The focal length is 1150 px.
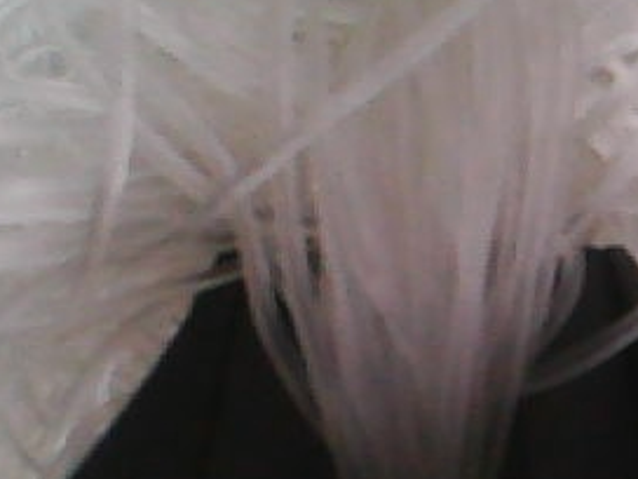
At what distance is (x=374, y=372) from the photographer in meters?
0.102

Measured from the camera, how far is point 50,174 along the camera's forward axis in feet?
0.473

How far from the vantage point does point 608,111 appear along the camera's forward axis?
13.2 cm

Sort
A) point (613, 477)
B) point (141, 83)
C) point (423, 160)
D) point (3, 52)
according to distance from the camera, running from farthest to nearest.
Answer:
point (3, 52) > point (141, 83) > point (423, 160) > point (613, 477)

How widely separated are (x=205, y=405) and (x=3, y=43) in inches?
3.27

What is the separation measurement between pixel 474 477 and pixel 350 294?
0.062 feet

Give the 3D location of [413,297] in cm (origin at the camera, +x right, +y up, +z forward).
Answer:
(0.8, -0.5, 10.3)

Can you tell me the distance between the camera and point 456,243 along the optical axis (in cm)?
10.4

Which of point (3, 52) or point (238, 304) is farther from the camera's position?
point (3, 52)

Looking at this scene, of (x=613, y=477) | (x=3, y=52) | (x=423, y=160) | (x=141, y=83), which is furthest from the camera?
(x=3, y=52)

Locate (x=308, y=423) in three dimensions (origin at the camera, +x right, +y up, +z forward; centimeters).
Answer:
(-0.1, -1.4, 9.2)

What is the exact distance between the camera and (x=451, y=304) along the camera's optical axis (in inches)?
4.03

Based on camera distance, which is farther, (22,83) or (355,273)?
(22,83)

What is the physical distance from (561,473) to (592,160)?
0.173 ft

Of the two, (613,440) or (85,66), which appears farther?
(85,66)

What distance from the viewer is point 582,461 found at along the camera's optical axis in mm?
87

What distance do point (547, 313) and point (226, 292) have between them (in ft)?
0.097

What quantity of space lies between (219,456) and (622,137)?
69mm

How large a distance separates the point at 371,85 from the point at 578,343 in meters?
0.032

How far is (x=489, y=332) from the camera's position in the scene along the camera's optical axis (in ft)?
0.334

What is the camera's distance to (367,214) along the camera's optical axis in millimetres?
105

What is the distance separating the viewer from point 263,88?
5.03 inches

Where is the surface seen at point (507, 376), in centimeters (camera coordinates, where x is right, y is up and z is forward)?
(1.6, -1.2, 10.1)
